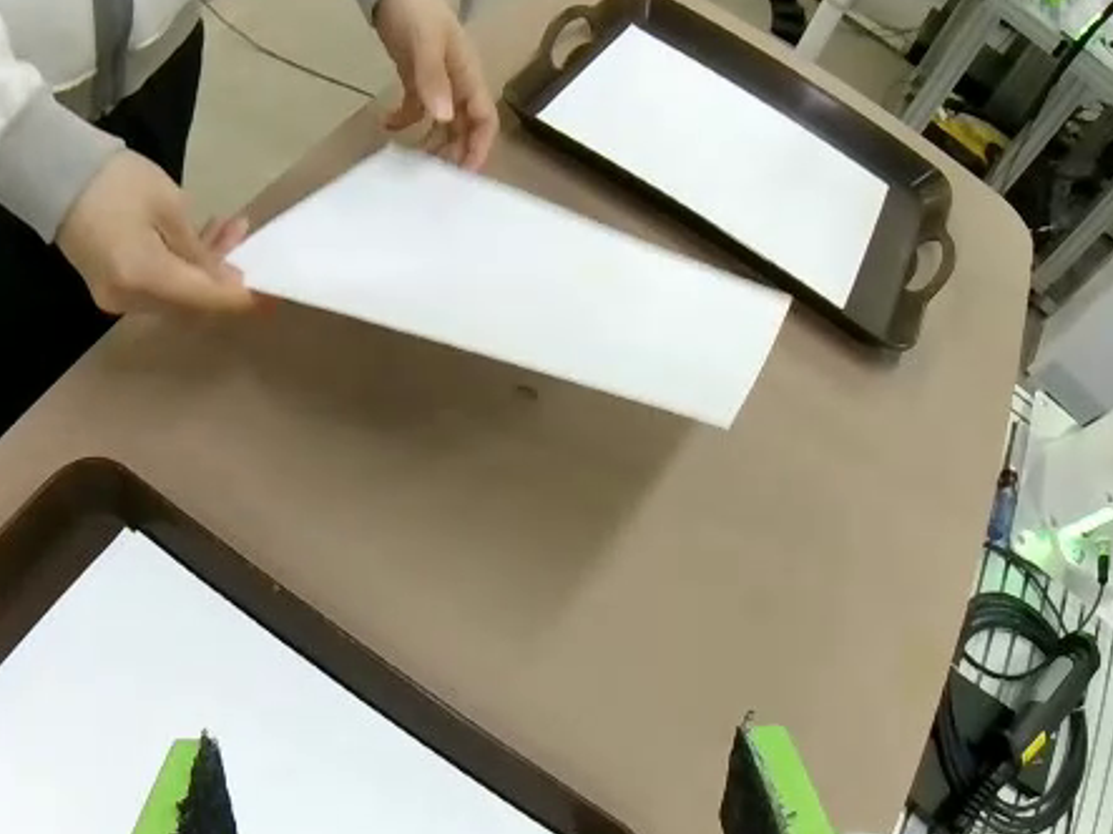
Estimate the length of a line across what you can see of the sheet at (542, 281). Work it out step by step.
Real size ≈ 30.7 cm
Edge pixels: (294, 208), (771, 349)
Size in pixels = sqrt((771 - 294)^2 + (349 - 208)^2) = 497 px
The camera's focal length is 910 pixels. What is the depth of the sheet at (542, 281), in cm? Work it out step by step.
Depth = focal length * real size / size in pixels = 910 * 30.7 / 497 = 56.2 cm
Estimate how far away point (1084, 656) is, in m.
0.705
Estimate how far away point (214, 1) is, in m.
2.023
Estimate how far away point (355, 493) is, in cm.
53.5
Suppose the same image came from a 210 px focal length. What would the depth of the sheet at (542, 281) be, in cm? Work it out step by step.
Depth = focal length * real size / size in pixels = 210 * 30.7 / 497 = 13.0 cm
